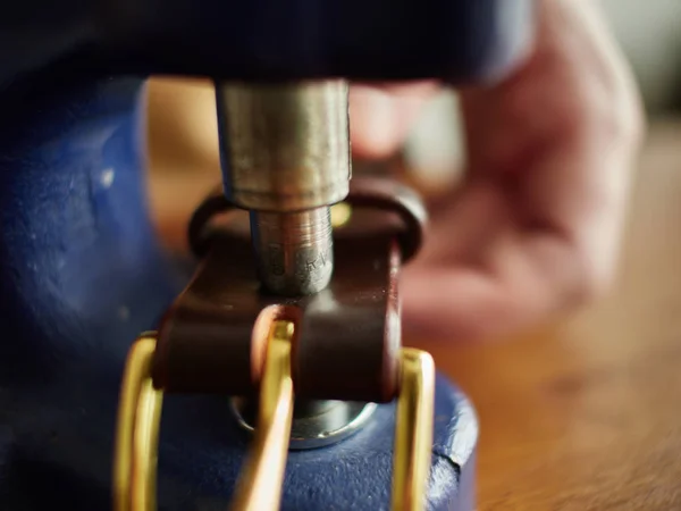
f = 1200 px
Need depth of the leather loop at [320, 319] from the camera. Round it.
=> 15 cm
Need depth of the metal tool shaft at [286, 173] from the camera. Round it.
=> 14 cm
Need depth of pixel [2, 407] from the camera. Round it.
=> 17 cm
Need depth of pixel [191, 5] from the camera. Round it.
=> 13 cm
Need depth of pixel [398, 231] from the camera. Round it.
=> 17 cm
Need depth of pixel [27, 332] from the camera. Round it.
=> 17 cm
